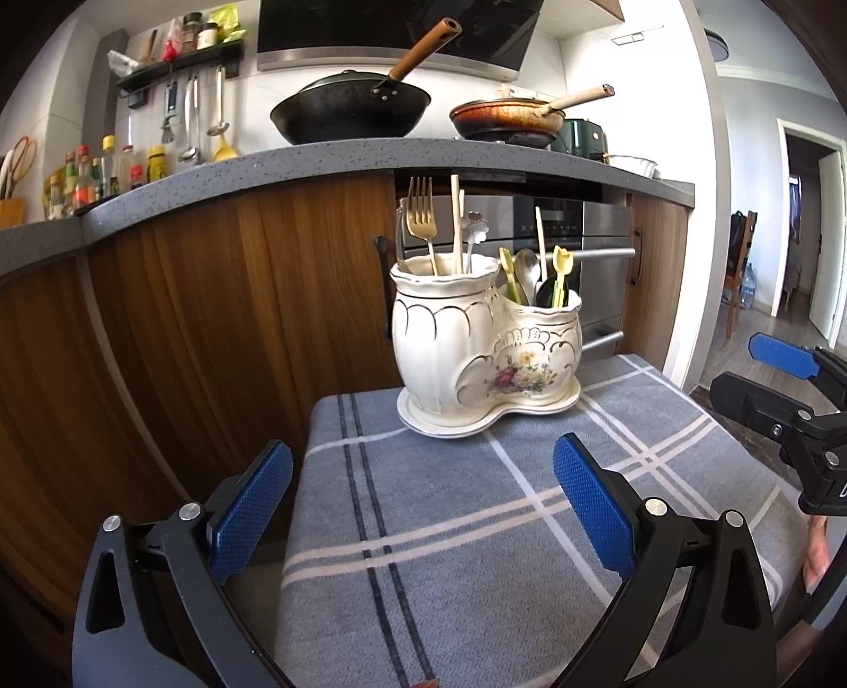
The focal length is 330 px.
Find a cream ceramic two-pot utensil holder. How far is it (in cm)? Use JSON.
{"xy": [471, 352], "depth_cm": 23.4}
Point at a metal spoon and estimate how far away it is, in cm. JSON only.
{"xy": [528, 268], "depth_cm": 29.8}
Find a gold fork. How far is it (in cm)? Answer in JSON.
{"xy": [419, 206], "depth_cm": 27.6}
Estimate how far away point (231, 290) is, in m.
0.368
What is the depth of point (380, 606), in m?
0.149
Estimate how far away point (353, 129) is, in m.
0.517
